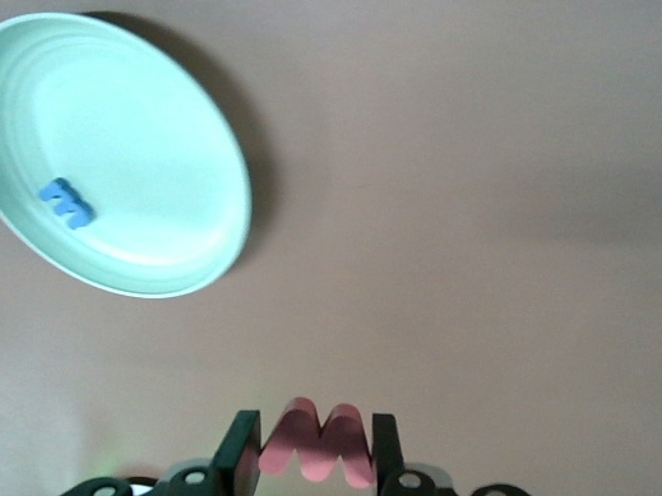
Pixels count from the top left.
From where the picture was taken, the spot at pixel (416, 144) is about 309 mm away.
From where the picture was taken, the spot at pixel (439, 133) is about 302 mm away.
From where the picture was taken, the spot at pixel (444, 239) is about 341 mm away.
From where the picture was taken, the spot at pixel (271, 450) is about 146 mm away.
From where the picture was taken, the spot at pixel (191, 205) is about 355 mm away.
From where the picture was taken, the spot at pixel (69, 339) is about 471 mm away.
